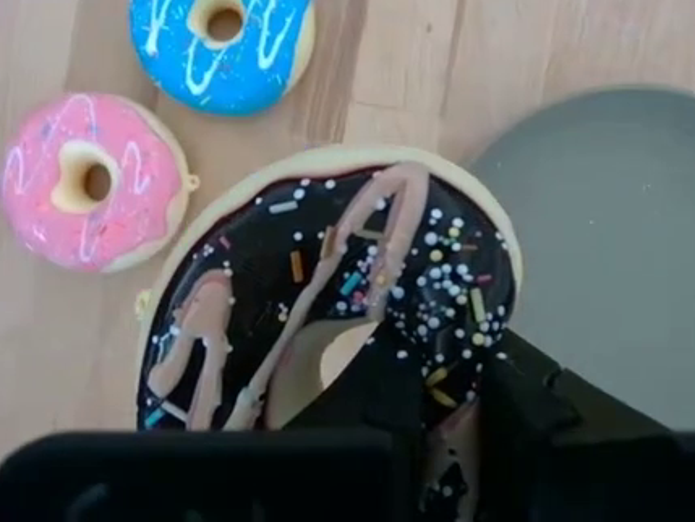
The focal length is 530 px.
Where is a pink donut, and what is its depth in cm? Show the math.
Location: (96, 229)
Opposite edges: (15, 143), (178, 225)
Apparent size = √((178 - 15)² + (225 - 143)²) = 182 px
Physical size ≈ 7.9 cm
Depth = focal length · physical size / apparent size = 530 · 7.9 / 182 = 23.0 cm
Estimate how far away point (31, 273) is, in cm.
26.0
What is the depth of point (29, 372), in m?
0.262
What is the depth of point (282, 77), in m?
0.234
